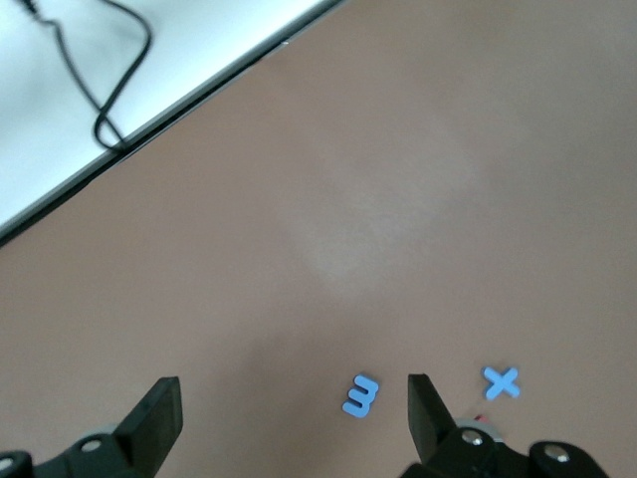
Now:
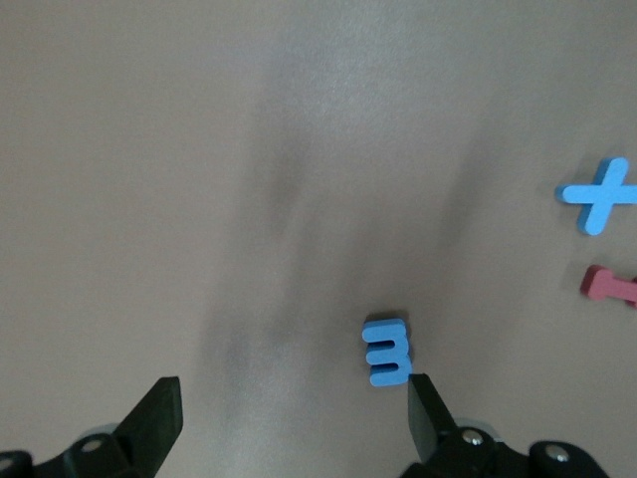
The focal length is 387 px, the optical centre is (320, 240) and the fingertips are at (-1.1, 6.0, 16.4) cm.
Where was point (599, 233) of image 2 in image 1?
[491, 400]
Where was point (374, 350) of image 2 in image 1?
[356, 390]
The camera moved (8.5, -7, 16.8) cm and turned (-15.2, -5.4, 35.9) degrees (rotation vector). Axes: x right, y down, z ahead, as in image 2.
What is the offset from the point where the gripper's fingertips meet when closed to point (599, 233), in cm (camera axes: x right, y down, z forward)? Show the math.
In image 1: (491, 400)
Lens distortion: small
With the camera's turn undone = (491, 400) rotated by (15.2, 5.4, -35.9) degrees = (561, 160)
Disparity in y = 160 − 233 = -73 px
Pixels from centre = 160 − 240 = -80 px
Depth = (focal length × move down − pixels from centre × move ahead) ÷ disparity = (387 × (-7) − (-80) × 16.8) ÷ (-73) = (-2709 − (-1344)) ÷ (-73) = -1365 ÷ (-73) = 18.7 cm
Right of the camera ≈ 13.7 cm
Down from the camera ≈ -0.4 cm
Offset = (right, down, depth) − fingertips = (13.7, -0.4, 18.7) − (-1.1, 6.0, 16.4) = (14.8, -6.4, 2.3) cm
Between the fingers? no
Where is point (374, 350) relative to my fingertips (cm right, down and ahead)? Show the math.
In image 1: (356, 390)
Lens distortion: small
With the camera's turn undone = (356, 390) rotated by (15.2, 5.4, -35.9) degrees = (437, 231)
Disparity in y = 231 − 350 = -119 px
Pixels from centre = 231 − 240 = -9 px
Depth = (focal length × move down − pixels from centre × move ahead) ÷ disparity = (387 × (-7) − (-9) × 16.8) ÷ (-119) = (-2709 − (-151.2)) ÷ (-119) = -2557.8 ÷ (-119) = 21.5 cm
Right of the camera = (x − centre x) × depth ÷ focal length = (374 − 320) × 21.5 ÷ 387 = 3.0 cm
Down from the camera = (y − centre y) × depth ÷ focal length = (350 − 240) × 21.5 ÷ 387 = 6.1 cm
Offset = (right, down, depth) − fingertips = (3.0, 6.1, 21.5) − (-1.1, 6.0, 16.4) = (4.1, 0.1, 5.1) cm
Between the fingers? no
